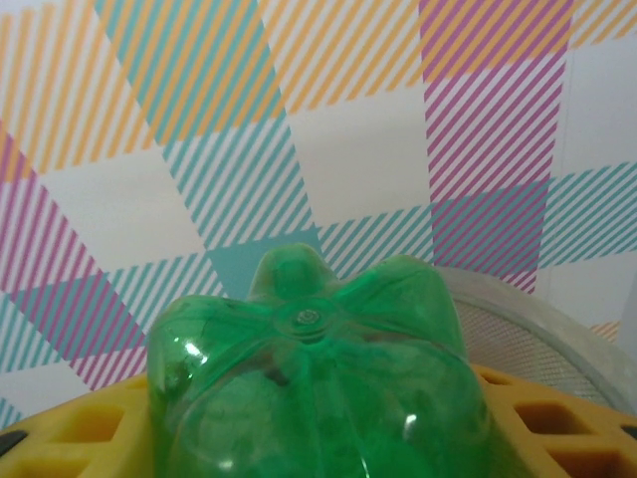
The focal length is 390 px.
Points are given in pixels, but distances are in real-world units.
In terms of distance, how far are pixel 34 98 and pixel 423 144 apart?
9.74 inches

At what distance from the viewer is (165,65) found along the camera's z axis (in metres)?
0.23

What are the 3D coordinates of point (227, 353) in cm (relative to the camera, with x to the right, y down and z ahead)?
(-1.5, 1.9, 6.7)

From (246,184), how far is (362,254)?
0.353 ft

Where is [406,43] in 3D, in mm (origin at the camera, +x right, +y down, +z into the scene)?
(55, -116, 230)

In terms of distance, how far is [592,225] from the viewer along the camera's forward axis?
311mm

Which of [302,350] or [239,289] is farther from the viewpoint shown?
[239,289]

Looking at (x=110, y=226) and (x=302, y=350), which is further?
(x=110, y=226)

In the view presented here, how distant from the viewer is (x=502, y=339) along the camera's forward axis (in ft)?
0.91

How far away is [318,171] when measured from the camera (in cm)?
27.3

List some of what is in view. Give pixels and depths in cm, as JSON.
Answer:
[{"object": "green ribbed plastic bottle", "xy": [318, 369], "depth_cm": 6.1}]

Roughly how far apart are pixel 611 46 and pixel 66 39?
323 millimetres

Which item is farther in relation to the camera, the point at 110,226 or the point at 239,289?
the point at 239,289

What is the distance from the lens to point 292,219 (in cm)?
29.3

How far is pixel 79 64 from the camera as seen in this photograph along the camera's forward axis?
0.23 metres

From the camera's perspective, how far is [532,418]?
7.0 centimetres

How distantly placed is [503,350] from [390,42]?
8.69 inches

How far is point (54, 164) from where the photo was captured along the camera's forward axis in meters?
0.26
